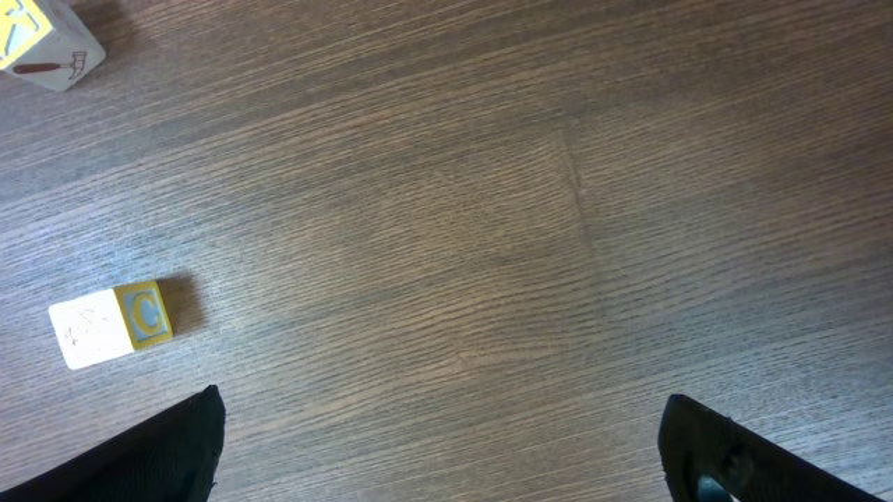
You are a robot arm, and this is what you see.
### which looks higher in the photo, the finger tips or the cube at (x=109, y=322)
The cube at (x=109, y=322).

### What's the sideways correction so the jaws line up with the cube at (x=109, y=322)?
Left 144mm.

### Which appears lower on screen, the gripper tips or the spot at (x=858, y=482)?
The spot at (x=858, y=482).

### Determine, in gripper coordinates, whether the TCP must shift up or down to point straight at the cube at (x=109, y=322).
Down.

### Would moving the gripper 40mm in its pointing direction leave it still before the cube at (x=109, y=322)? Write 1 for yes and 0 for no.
1

